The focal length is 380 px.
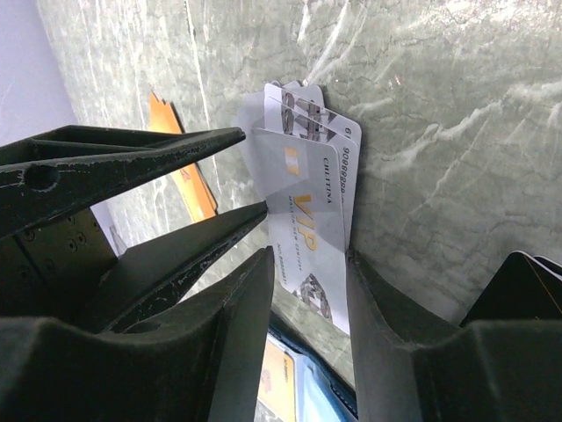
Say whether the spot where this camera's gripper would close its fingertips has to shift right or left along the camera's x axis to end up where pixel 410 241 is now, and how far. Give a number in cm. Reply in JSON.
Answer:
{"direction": "right", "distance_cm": 3.1}

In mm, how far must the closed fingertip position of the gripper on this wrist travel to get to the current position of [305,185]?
29

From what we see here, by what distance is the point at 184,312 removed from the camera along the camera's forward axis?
0.088 meters

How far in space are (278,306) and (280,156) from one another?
10.6 cm

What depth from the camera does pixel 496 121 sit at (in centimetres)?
8.4

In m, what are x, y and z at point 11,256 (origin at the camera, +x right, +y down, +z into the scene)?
(-0.088, 0.015, 0.135)

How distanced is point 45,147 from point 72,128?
0.022 metres

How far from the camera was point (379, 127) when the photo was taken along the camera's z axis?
0.378ft

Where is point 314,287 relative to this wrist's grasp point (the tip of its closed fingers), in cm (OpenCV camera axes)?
(0.5, 1.8, 3.2)

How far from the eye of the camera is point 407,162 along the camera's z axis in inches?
4.36

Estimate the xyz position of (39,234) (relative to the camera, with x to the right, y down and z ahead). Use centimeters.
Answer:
(-9.0, 0.9, 15.3)

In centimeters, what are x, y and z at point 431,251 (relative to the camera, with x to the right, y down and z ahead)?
(4.7, 1.3, 11.5)

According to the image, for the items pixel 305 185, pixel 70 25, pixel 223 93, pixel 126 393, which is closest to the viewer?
pixel 126 393

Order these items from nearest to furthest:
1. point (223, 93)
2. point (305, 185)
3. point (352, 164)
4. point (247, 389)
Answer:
point (247, 389), point (352, 164), point (305, 185), point (223, 93)

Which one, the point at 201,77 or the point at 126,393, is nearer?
the point at 126,393

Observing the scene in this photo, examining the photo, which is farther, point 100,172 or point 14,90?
point 14,90

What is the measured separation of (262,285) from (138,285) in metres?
0.061

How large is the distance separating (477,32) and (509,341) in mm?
76

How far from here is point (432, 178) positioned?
10.5 centimetres

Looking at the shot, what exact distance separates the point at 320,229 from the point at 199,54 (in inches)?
4.46

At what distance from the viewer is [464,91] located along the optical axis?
88mm

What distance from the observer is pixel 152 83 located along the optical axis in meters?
0.277

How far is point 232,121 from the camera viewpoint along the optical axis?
0.197m

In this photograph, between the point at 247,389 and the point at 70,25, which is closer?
the point at 247,389

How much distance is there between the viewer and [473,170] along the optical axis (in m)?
0.093

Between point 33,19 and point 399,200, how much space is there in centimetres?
67.2

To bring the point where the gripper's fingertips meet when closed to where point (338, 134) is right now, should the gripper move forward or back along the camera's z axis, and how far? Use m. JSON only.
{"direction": "back", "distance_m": 0.020}
